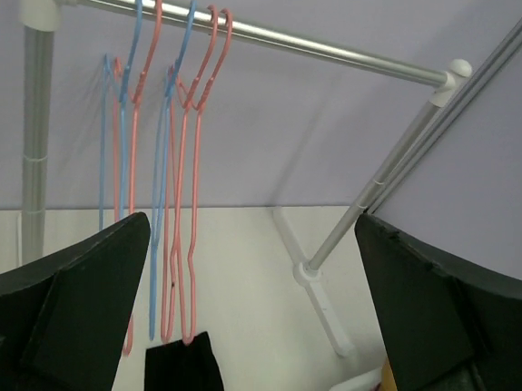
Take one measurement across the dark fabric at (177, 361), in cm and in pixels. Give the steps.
Actual span ≈ 11.3 cm
Edge pixels: (145, 361), (216, 361)
Apparent span = 216 - 145 = 71 px
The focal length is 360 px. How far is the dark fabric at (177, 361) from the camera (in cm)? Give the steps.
Distance = focal length × actual span / apparent span = 360 × 11.3 / 71 = 57.3 cm
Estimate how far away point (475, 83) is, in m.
0.811
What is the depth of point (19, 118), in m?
0.537
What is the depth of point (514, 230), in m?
0.754
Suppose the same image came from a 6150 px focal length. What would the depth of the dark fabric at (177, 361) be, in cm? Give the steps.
Distance = focal length × actual span / apparent span = 6150 × 11.3 / 71 = 978.8 cm
